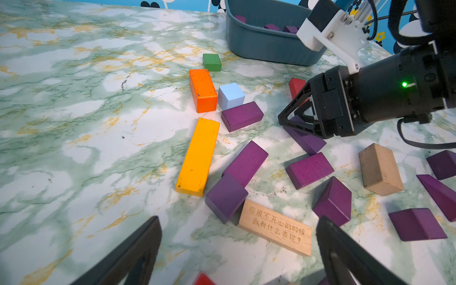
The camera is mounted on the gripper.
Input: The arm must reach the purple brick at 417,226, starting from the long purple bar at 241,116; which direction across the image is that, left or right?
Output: right
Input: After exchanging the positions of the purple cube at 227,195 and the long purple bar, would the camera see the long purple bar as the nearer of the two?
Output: yes
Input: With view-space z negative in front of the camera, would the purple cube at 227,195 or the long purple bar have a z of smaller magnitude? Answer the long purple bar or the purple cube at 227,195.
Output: the purple cube
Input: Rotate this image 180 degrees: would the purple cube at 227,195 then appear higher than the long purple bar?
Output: yes
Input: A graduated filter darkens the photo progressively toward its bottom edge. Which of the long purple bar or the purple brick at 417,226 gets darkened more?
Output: the purple brick
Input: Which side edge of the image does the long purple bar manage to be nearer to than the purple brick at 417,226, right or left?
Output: left
